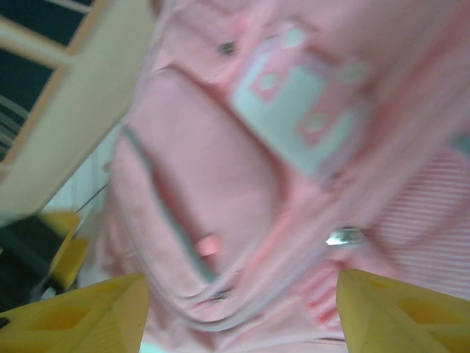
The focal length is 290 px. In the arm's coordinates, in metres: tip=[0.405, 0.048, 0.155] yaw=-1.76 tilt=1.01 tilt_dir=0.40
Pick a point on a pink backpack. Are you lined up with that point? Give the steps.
Pink backpack: pixel (292, 147)
Spot straight below the gripper: (349, 280)
Offset right in the picture ≈ -0.023 m
Offset up in the picture ≈ 0.082 m
Picture right, in the arm's axes = (cos(yaw), sin(yaw)) = (cos(-1.76), sin(-1.76)) = (-0.188, -0.982)
Picture up, in the arm's axes = (-sin(yaw), cos(yaw)) = (0.982, -0.188)
Move = offset right × picture right + offset up × picture up = -0.023 × (-0.188, -0.982) + 0.082 × (0.982, -0.188) = (0.085, 0.007) m
New position = tip + move = (0.405, 0.048) + (0.085, 0.007) = (0.490, 0.055) m
Distance to move = √(0.085² + 0.007²) = 0.085 m
Lined up (within 0.02 m)? 0.085 ≥ 0.02, so no
